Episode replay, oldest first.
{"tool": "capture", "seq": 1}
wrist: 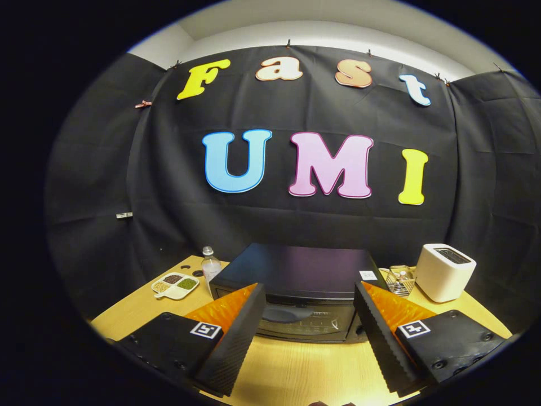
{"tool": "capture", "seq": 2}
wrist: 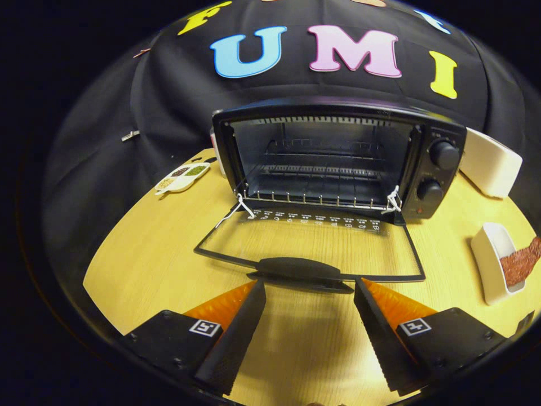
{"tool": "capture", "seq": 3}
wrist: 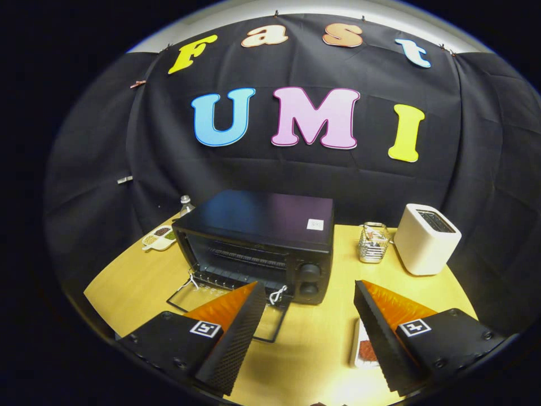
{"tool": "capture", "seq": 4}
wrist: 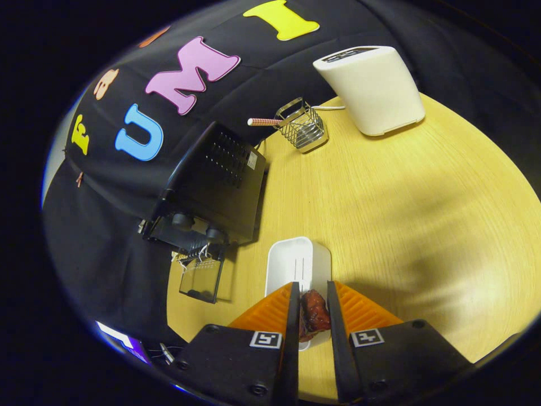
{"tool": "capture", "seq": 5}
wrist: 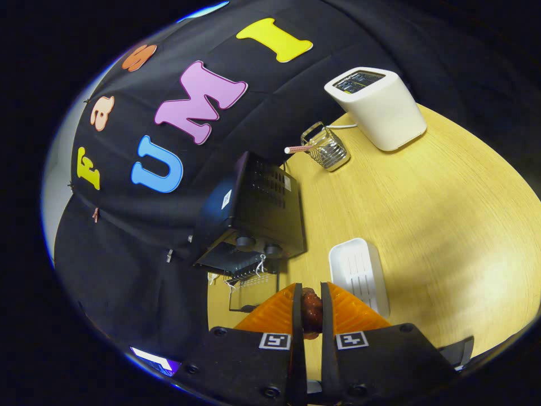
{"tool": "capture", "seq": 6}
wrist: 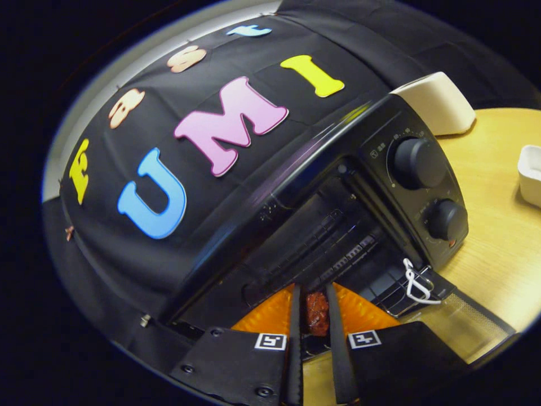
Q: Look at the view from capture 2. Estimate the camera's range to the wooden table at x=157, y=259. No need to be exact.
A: The wooden table at x=157, y=259 appears at a camera distance of 258 millimeters.
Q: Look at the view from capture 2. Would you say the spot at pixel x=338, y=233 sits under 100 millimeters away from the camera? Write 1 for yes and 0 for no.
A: 0
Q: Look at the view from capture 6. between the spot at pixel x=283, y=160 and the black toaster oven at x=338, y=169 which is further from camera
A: From the camera's viewpoint, the farther of the spot at pixel x=283, y=160 and the black toaster oven at x=338, y=169 is the spot at pixel x=283, y=160.
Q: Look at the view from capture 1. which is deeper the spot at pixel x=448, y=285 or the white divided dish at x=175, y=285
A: Checking the spot at pixel x=448, y=285 against the white divided dish at x=175, y=285, the farther from the camera turns out to be the white divided dish at x=175, y=285.
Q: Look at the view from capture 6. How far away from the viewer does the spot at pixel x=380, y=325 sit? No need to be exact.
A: The camera's distance to the spot at pixel x=380, y=325 comes out to 62 millimeters.
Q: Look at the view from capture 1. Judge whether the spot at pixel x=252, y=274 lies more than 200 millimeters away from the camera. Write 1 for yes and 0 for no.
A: 1
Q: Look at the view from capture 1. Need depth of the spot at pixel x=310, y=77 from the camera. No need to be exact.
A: Measured from the camera, the spot at pixel x=310, y=77 is 699 millimeters away.
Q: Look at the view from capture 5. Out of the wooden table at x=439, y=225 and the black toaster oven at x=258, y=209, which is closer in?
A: Of the wooden table at x=439, y=225 and the black toaster oven at x=258, y=209, nearest the camera position is the wooden table.
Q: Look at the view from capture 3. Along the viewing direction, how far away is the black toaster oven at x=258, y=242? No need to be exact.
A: The picture puts the black toaster oven at x=258, y=242 at a depth of 288 millimeters.
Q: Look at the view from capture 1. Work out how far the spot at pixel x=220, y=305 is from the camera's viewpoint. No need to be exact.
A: The distance from the camera to the spot at pixel x=220, y=305 is 104 millimeters.
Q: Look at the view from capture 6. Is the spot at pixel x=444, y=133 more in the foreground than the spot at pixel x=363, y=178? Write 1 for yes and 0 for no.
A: 0
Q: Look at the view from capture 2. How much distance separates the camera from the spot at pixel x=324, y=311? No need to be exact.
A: The scene depth at the spot at pixel x=324, y=311 is 152 millimeters.
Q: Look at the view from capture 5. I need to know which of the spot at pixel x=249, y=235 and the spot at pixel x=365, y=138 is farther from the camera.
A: Ranking the spot at pixel x=249, y=235 and the spot at pixel x=365, y=138 by depth, the farther comes out as the spot at pixel x=365, y=138.
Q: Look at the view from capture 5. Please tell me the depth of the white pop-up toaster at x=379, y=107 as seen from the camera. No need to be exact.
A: In camera coordinates, the white pop-up toaster at x=379, y=107 has a depth of 224 millimeters.
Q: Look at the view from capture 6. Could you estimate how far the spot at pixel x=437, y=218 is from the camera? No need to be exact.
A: In camera coordinates, the spot at pixel x=437, y=218 has a depth of 90 millimeters.
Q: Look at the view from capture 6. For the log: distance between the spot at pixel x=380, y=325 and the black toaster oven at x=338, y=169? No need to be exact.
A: A string stretched from the spot at pixel x=380, y=325 to the black toaster oven at x=338, y=169 would measure 98 millimeters.
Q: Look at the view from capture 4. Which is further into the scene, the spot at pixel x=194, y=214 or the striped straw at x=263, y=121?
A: Checking the spot at pixel x=194, y=214 against the striped straw at x=263, y=121, the farther from the camera turns out to be the striped straw at x=263, y=121.
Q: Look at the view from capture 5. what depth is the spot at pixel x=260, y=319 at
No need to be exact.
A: Relative to the camera, the spot at pixel x=260, y=319 sits at a depth of 83 millimeters.
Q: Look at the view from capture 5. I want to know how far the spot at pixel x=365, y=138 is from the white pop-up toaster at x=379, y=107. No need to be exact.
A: Straight-line distance, the spot at pixel x=365, y=138 to the white pop-up toaster at x=379, y=107: 188 millimeters.
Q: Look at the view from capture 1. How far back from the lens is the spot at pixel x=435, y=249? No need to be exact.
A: From where the picture was taken, the spot at pixel x=435, y=249 is about 408 millimeters away.
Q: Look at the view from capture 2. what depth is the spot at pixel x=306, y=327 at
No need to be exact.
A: Looking through the camera, the spot at pixel x=306, y=327 is about 141 millimeters away.
